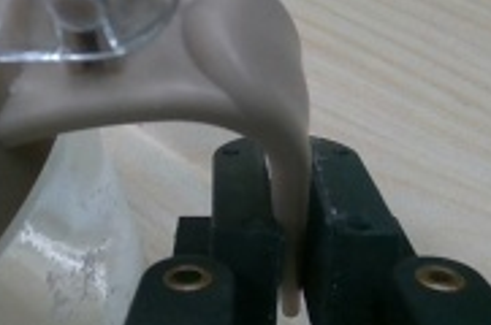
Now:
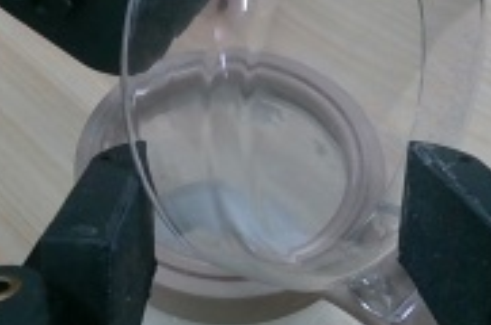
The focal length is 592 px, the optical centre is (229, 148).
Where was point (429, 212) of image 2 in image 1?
on the gripper
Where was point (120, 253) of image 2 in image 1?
on the gripper
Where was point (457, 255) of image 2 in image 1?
on the gripper
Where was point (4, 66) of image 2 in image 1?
out of view
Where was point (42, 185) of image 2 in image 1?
out of view
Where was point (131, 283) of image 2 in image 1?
on the gripper
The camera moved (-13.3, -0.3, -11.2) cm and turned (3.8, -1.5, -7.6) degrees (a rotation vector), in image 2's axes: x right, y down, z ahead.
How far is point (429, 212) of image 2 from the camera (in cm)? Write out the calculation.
Match in image 1: it moves with the camera, so can't triangulate
Depth ≈ 8.8 cm
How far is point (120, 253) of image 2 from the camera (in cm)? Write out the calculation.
Match in image 1: it moves with the camera, so can't triangulate
Depth ≈ 7.4 cm
